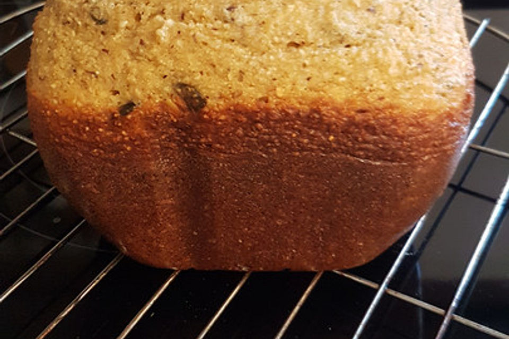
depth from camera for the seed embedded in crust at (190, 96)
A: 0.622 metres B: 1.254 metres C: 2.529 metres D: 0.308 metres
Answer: D: 0.308 metres
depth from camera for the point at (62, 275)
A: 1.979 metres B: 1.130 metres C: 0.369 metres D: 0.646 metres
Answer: C: 0.369 metres
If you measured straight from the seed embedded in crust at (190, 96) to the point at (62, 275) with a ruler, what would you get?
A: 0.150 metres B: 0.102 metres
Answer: B: 0.102 metres
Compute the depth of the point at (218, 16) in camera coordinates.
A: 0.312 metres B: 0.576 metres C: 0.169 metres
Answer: A: 0.312 metres
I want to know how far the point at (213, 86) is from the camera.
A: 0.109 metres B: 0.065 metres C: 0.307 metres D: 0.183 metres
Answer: C: 0.307 metres
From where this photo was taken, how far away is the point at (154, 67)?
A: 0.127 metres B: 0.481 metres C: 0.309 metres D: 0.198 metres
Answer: C: 0.309 metres
